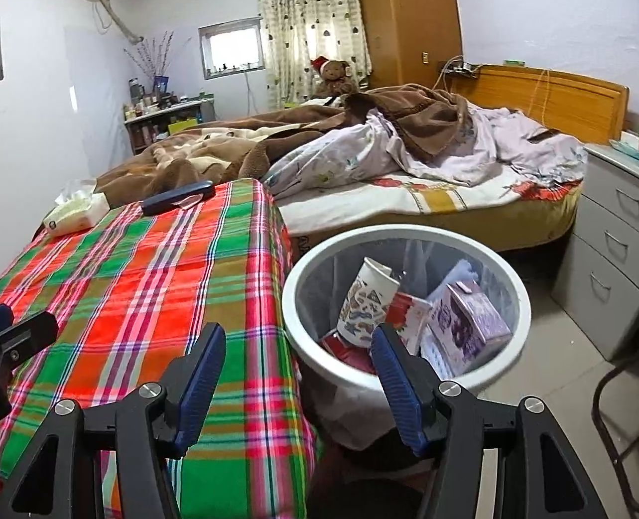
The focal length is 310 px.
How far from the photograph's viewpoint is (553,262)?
921 mm

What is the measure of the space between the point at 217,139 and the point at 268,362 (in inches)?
38.52

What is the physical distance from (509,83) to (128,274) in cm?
190.5

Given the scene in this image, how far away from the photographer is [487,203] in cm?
73.1

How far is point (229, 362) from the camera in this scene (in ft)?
0.742

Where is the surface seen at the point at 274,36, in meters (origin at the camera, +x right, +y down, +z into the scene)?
(-0.352, -1.934, 2.125)

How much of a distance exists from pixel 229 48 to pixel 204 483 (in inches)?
119.85

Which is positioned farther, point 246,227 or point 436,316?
point 246,227

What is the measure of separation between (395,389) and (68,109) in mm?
2211

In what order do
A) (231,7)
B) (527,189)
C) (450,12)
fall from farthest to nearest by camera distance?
(231,7) → (450,12) → (527,189)

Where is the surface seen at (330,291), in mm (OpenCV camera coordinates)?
(13, 38, 368)

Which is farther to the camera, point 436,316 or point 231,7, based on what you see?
point 231,7

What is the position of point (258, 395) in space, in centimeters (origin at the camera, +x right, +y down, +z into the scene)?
(-4.2, 9.7, 20.1)

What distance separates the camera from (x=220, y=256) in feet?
1.190

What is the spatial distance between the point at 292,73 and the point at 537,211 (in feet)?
7.739

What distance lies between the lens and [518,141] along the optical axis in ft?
3.137

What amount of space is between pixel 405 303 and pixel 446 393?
0.775 ft

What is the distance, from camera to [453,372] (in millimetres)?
232

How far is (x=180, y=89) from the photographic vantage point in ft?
7.530

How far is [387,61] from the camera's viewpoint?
1945 millimetres

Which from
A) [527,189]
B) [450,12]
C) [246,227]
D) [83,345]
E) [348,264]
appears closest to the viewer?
[83,345]

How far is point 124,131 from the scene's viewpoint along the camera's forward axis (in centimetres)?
200.4

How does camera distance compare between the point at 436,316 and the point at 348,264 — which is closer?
the point at 436,316
